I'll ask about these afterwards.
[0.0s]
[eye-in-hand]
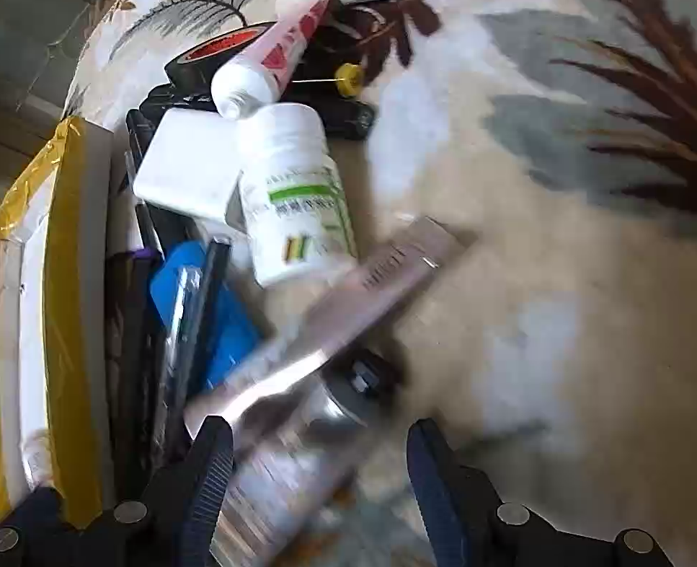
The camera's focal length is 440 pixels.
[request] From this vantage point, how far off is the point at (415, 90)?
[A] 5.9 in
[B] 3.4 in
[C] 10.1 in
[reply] [A]
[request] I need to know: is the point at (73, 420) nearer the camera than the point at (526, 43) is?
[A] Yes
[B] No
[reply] [B]
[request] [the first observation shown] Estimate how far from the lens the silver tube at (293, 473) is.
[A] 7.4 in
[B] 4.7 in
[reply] [B]
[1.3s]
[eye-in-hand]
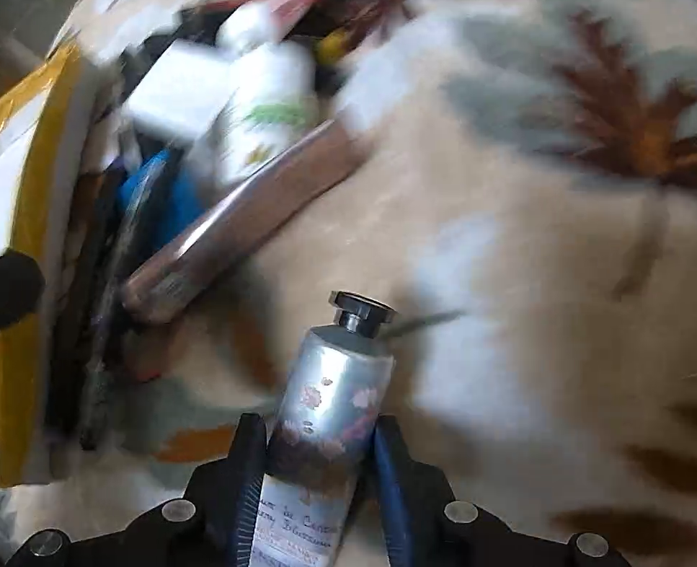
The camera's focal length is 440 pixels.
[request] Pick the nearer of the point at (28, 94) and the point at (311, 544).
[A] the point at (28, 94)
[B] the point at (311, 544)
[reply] [B]
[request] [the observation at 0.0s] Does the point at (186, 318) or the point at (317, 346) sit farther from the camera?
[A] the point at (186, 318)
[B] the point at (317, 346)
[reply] [A]
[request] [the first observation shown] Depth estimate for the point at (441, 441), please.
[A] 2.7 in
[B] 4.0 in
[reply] [B]
